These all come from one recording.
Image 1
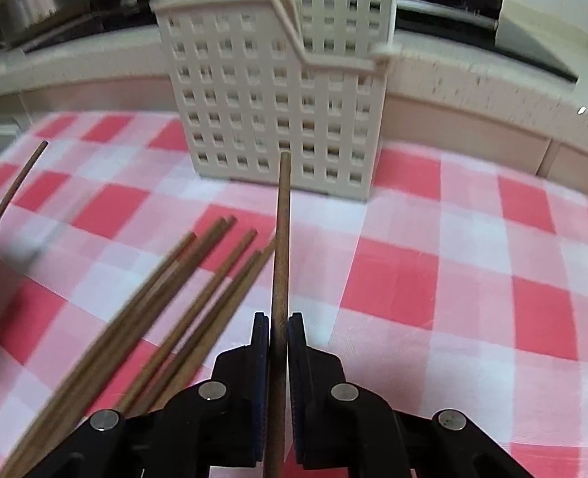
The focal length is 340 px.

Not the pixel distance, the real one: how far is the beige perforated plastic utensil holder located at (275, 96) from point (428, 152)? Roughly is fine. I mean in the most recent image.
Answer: 17 cm.
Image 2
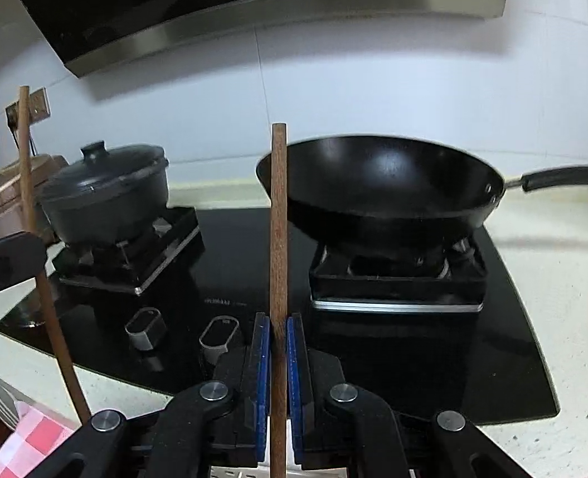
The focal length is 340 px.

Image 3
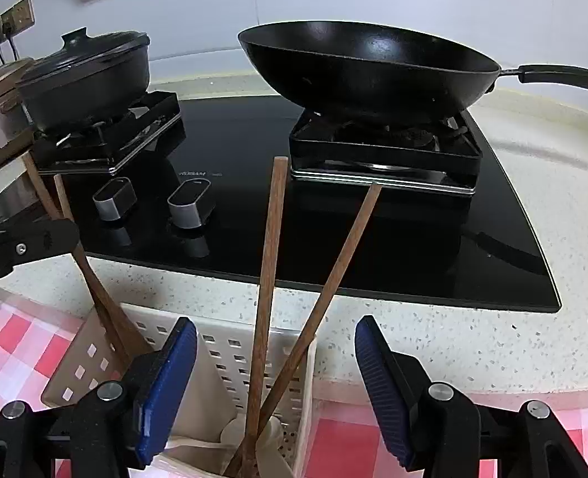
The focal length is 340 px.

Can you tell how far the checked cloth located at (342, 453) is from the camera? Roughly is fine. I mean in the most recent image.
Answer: 25 cm.
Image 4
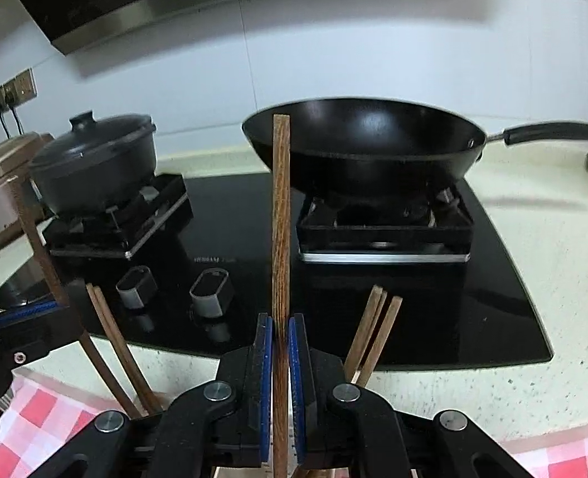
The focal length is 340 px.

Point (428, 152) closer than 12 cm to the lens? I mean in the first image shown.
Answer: Nope.
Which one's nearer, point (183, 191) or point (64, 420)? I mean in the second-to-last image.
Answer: Point (64, 420).
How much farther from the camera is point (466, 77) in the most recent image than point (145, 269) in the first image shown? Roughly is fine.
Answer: 37 cm.
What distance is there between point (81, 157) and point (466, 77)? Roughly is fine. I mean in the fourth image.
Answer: 71 cm.
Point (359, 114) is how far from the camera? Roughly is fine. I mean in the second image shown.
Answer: 65 cm.
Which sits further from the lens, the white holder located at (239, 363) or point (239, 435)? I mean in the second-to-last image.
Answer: Point (239, 435).
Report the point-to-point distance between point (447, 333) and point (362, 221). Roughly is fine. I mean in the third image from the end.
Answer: 17 cm.
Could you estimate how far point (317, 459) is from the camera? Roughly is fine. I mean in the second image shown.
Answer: 7 cm.
